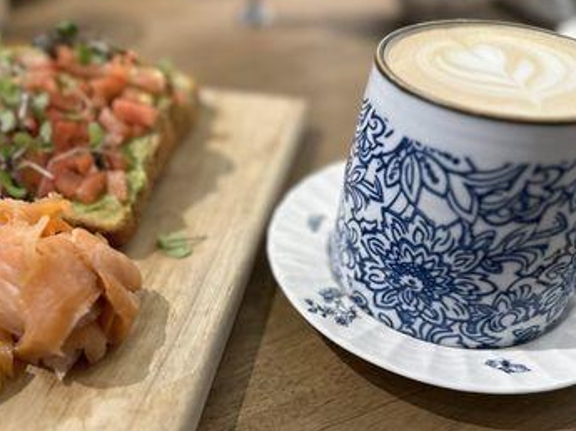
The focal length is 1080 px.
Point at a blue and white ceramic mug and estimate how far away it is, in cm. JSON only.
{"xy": [481, 177], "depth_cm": 36.5}
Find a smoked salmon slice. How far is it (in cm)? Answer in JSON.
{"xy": [40, 286], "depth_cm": 38.9}
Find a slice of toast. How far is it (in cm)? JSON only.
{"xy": [80, 216], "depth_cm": 46.0}
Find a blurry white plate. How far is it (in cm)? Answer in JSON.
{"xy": [461, 370], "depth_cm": 39.2}
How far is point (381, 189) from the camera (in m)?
0.390
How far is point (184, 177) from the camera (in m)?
0.510
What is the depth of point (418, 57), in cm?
38.9
